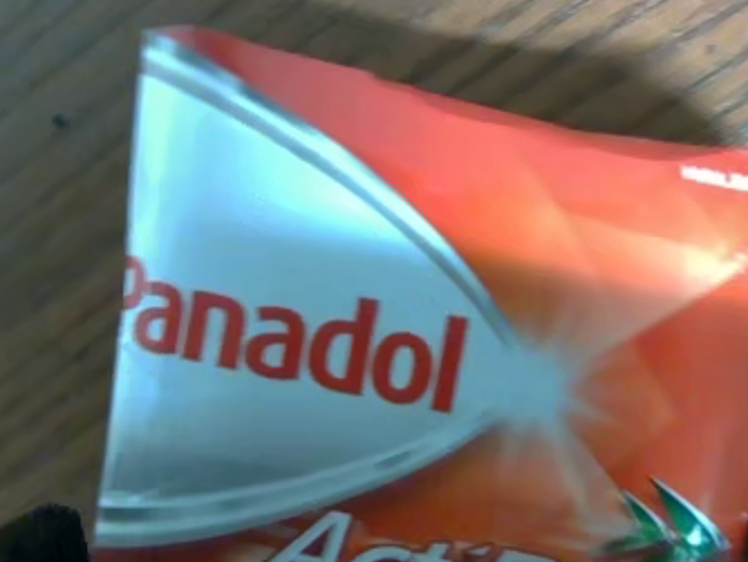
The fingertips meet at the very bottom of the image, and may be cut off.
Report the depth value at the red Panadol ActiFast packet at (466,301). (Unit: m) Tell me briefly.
It's about 0.072 m away.
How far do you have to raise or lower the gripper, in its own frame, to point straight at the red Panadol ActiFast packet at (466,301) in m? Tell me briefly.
About 0.039 m up.
